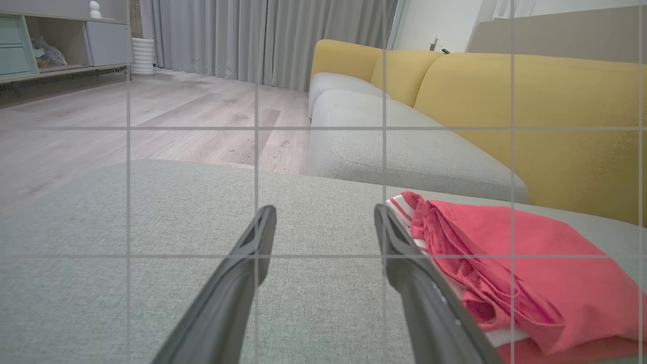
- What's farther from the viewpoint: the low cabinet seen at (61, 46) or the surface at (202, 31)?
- It would be the surface at (202, 31).
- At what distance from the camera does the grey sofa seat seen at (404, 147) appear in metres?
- 0.637 meters from the camera.
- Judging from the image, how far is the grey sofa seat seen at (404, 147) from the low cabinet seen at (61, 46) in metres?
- Best guess: 2.597 meters.
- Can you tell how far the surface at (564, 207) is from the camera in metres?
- I'd estimate 0.607 meters.
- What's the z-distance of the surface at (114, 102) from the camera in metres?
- Approximately 1.641 meters.
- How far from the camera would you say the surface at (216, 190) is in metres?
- Maybe 0.293 meters.
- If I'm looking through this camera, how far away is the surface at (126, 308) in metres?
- The depth is 0.153 meters.
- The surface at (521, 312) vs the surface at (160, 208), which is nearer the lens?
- The surface at (521, 312) is the nearer one.
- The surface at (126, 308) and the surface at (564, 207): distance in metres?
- Roughly 0.875 meters.
